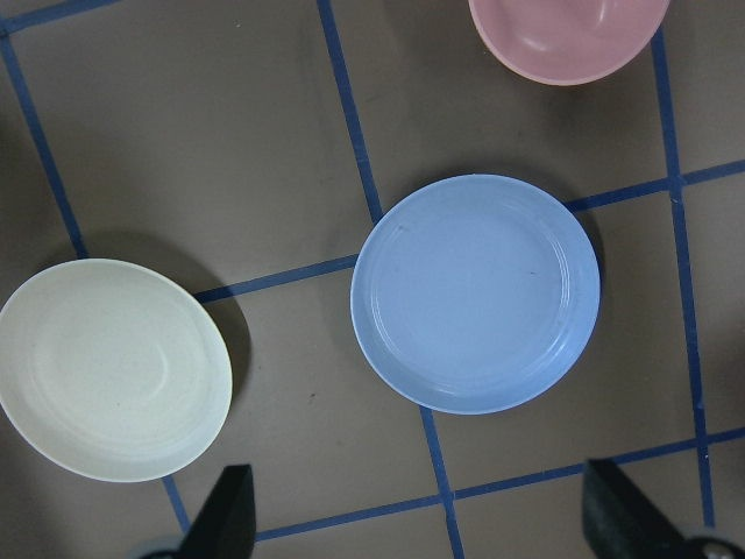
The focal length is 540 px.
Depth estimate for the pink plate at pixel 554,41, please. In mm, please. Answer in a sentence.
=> The range from the camera to the pink plate at pixel 554,41 is 407 mm.
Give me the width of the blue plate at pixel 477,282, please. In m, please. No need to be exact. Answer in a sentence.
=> From the image, the width of the blue plate at pixel 477,282 is estimated at 0.20 m.
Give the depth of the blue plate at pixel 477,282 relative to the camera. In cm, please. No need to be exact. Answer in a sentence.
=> From the lens, the blue plate at pixel 477,282 is about 46 cm away.
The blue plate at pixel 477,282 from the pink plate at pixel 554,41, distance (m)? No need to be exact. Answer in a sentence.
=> Measured point to point, the blue plate at pixel 477,282 and the pink plate at pixel 554,41 are 0.20 m apart.
